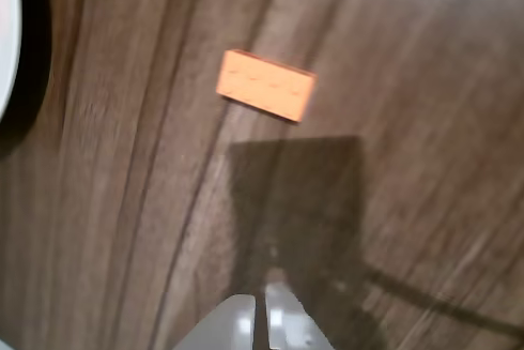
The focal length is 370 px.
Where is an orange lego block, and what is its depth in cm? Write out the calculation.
Position in the image: (273, 87)
Endpoints: (222, 70), (308, 98)
Size in the image = sqrt((308 - 222)^2 + (98 - 70)^2) = 90 px
True size: about 3.5 cm
Distance from the camera = focal length * true size / size in the image = 370 * 3.5 / 90 = 14.4 cm
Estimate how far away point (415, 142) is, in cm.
13.3
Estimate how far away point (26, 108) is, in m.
0.21
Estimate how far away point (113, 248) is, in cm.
21.0
